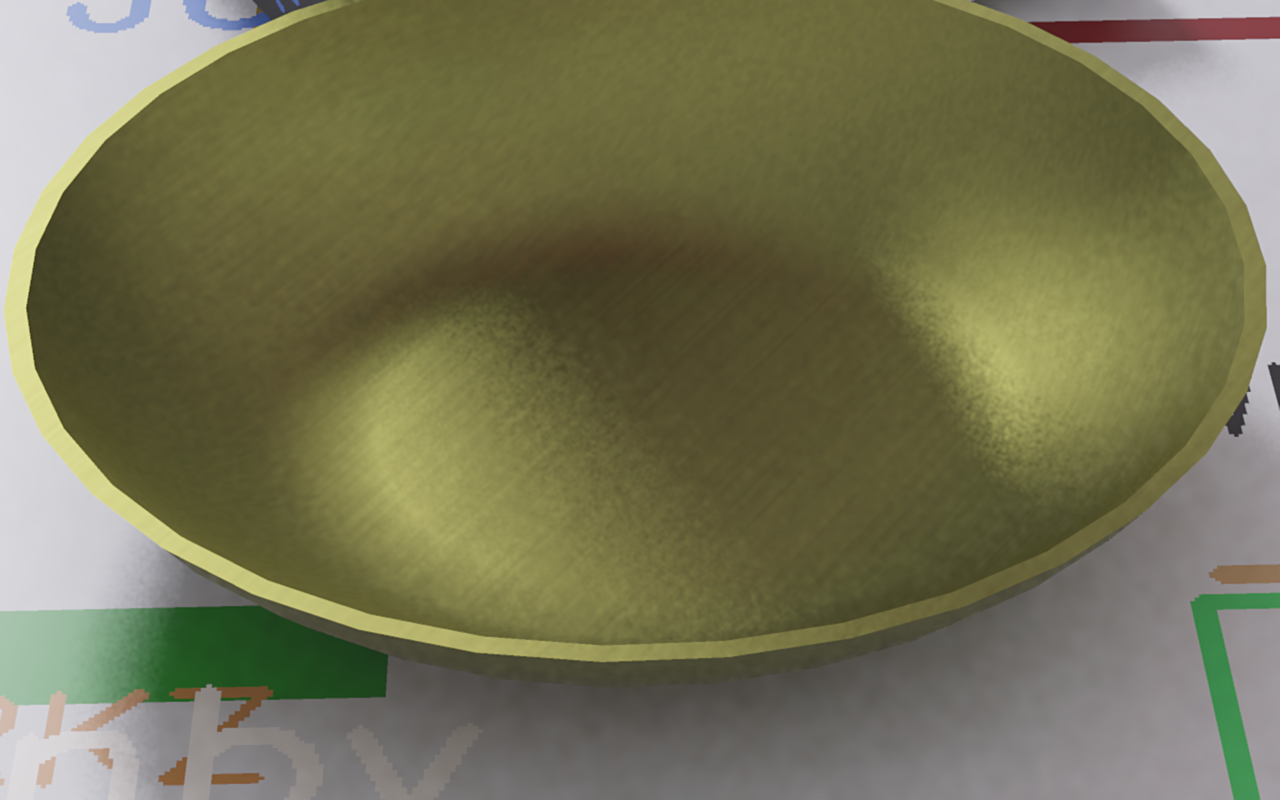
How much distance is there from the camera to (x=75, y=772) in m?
0.465

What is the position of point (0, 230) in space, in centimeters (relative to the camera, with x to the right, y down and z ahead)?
(-10.0, -2.6, 56.8)

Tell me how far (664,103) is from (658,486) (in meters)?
0.083

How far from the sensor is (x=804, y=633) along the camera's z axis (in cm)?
43.5

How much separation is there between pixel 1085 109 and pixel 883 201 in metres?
0.034

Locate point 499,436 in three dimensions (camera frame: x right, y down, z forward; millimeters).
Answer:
(-20, 5, 516)

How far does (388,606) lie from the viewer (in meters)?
0.479

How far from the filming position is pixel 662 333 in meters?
0.536

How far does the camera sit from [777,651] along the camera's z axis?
0.433 meters

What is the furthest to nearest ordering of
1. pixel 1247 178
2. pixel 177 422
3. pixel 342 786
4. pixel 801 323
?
1. pixel 1247 178
2. pixel 801 323
3. pixel 177 422
4. pixel 342 786

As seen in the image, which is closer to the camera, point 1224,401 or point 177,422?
point 1224,401

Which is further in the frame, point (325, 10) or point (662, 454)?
point (325, 10)

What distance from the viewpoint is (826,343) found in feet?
1.748

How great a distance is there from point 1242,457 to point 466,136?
5.12 inches

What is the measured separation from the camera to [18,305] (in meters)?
0.493

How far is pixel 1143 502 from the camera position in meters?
0.454

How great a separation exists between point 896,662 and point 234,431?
0.328ft

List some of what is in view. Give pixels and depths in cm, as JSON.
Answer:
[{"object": "bowl", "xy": [635, 324], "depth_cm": 53.8}]
